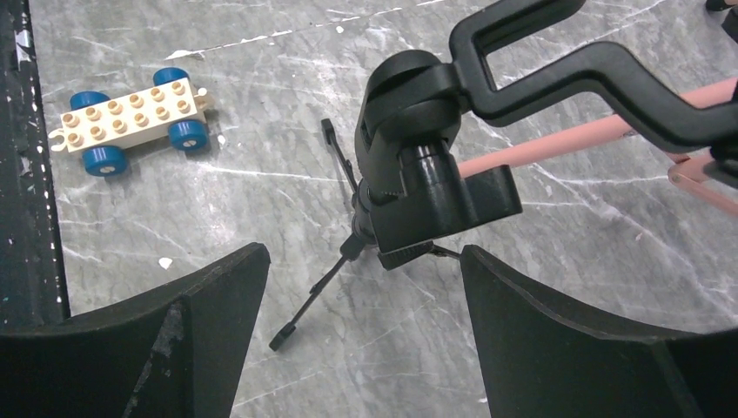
The spot at pixel (37,166) lies at roughly 30 centimetres from the camera.
The distance separating the spot at pixel (37,166) and the spot at pixel (62,191) is roughly 3 centimetres.
The segment joining the spot at pixel (260,162) and the spot at pixel (573,268) has a length of 27 centimetres.
From where the picture was taken, the spot at pixel (523,374) is about 9 centimetres away.
The z-distance from the camera to the spot at pixel (535,128) is 33 centimetres.
